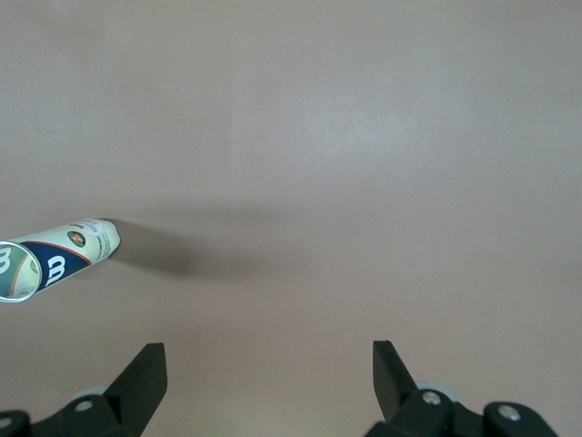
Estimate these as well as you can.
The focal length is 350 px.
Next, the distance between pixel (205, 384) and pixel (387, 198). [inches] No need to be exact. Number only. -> 19
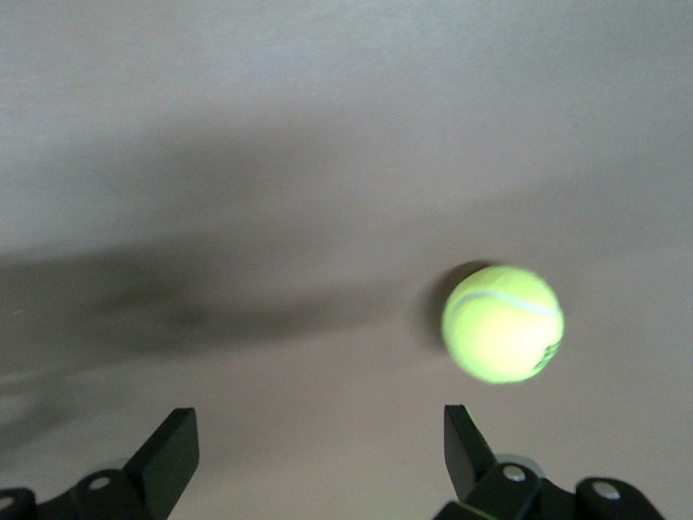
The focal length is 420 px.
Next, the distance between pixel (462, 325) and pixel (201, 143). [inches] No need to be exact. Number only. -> 7
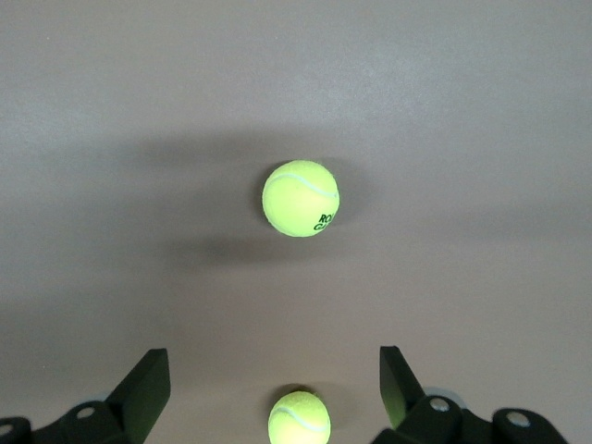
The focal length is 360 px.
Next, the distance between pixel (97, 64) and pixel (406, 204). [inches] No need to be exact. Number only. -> 13
